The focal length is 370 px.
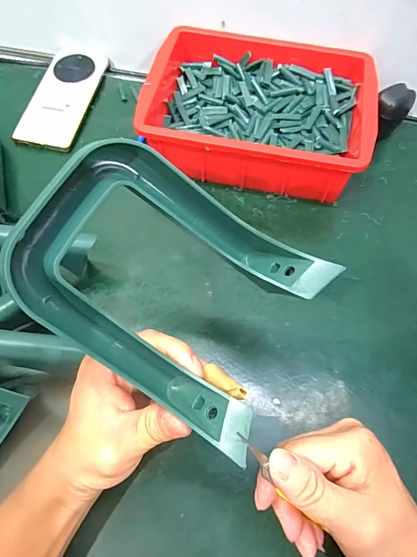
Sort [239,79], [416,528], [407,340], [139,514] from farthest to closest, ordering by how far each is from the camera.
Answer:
[239,79], [407,340], [139,514], [416,528]

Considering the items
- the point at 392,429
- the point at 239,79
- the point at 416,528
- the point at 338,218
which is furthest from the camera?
the point at 239,79

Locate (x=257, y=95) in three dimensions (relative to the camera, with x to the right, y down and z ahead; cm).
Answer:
(6.0, -22.5, 44.9)

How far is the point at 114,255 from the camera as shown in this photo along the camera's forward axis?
395 mm

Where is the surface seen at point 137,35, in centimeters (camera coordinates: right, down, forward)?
(-9.7, -33.4, 50.3)

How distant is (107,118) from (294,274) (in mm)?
368

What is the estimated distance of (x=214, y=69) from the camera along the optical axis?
464mm

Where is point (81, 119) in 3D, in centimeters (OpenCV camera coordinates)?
(-16.3, -20.5, 47.1)

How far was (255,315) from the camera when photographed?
367 millimetres

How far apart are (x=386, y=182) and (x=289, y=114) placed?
0.142 m

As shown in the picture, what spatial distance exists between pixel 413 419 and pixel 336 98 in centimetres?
35.9

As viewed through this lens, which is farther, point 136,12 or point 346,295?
point 136,12

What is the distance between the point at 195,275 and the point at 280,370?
0.128 meters

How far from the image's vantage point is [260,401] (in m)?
0.330

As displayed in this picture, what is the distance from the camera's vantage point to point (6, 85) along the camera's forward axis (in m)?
0.503

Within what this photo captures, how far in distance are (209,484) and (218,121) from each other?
39.2 centimetres

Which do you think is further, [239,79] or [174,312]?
[239,79]

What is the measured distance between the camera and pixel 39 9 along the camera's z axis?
479mm

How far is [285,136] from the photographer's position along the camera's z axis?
437 millimetres

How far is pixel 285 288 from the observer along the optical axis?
0.227 m

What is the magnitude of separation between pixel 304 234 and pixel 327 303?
8.2 centimetres

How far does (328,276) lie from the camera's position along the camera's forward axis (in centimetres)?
22.3

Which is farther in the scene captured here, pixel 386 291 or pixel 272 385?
pixel 386 291
